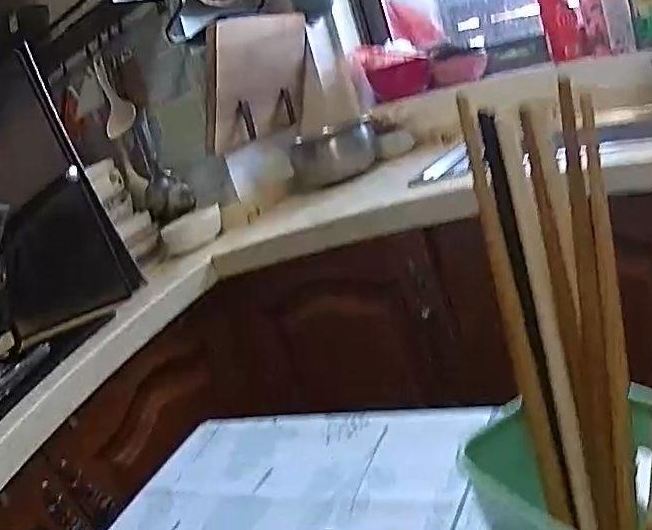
I'd like the distance from the camera to pixel <307, 529>.
Answer:
37.1 cm.
How far back from the lens is pixel <465, 390>?
Answer:
83.4 cm.
camera to pixel <342, 100> distance pls
Answer:
136.5 cm.
How distant is pixel <307, 529> from pixel <342, 100>?
Answer:
112.6 cm.
Tell me the distance between the camera and pixel <432, 196>.
Answer:
76.1 cm.
